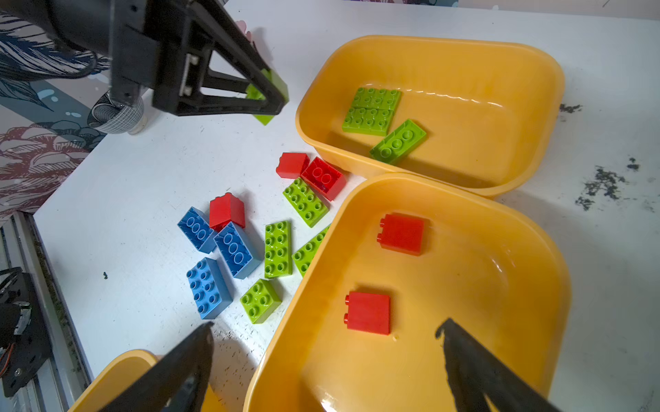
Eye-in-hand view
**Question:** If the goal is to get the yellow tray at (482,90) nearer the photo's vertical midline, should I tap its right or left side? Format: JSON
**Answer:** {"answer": "right"}

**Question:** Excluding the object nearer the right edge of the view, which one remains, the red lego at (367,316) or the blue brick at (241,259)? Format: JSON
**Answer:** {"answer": "the blue brick"}

